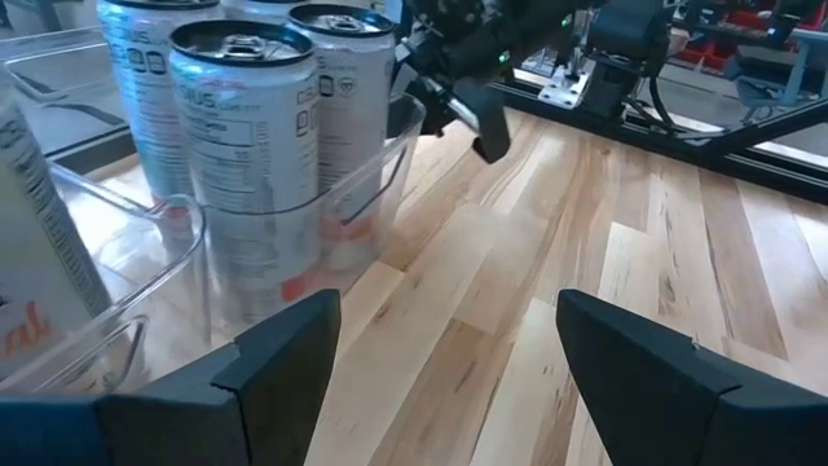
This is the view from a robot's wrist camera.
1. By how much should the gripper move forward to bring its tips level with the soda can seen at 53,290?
30 mm.
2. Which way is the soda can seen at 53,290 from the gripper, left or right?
Left.
